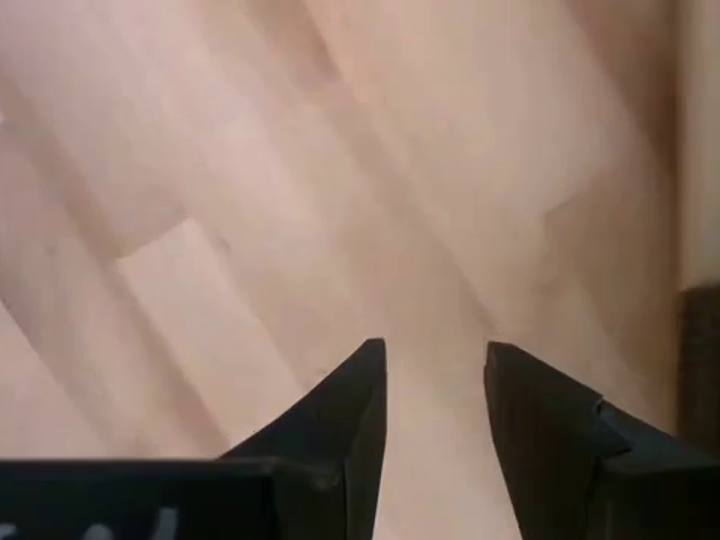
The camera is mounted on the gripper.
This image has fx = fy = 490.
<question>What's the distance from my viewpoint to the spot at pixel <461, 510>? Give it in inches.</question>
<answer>9.2 in.</answer>
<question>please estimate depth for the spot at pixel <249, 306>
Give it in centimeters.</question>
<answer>23.1 cm.</answer>
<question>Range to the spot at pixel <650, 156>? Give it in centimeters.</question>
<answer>23.2 cm.</answer>
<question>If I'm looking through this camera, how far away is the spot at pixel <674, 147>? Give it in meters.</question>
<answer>0.232 m.</answer>
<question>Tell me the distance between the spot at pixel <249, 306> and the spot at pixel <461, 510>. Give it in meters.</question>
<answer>0.141 m.</answer>
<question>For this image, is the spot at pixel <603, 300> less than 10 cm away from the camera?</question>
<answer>No.</answer>
